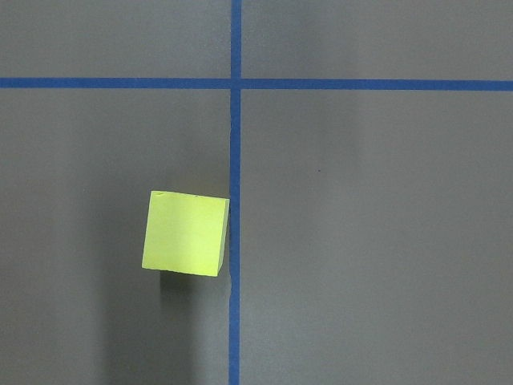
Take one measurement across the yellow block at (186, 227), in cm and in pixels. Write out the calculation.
True span ≈ 6.3 cm
Edge pixels: (181, 273), (191, 194)
Span in the image = sqrt((191 - 181)^2 + (273 - 194)^2) = 80 px
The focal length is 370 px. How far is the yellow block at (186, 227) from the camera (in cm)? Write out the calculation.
Distance from the camera = focal length * true span / span in the image = 370 * 6.3 / 80 = 29.1 cm
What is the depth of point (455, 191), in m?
0.360
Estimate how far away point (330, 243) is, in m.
0.358
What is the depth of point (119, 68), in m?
0.355
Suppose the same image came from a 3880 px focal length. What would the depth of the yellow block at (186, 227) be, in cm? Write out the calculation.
Distance from the camera = focal length * true span / span in the image = 3880 * 6.3 / 80 = 305.6 cm
